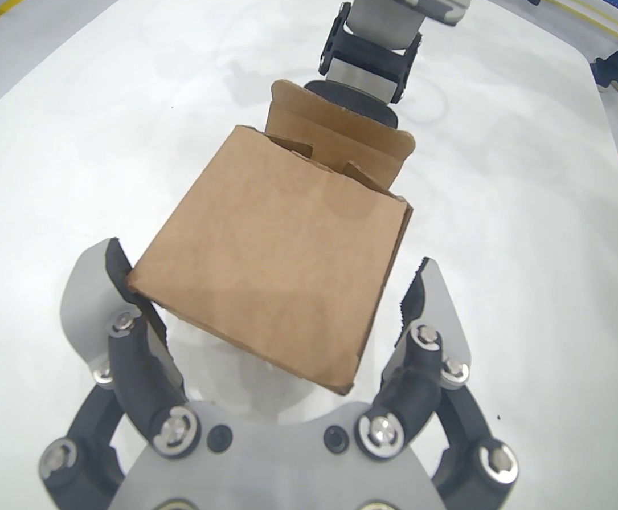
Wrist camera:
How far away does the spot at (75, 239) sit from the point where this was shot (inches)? 6.1 inches
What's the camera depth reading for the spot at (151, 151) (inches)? 7.5 inches
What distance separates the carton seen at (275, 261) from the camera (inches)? 3.8 inches
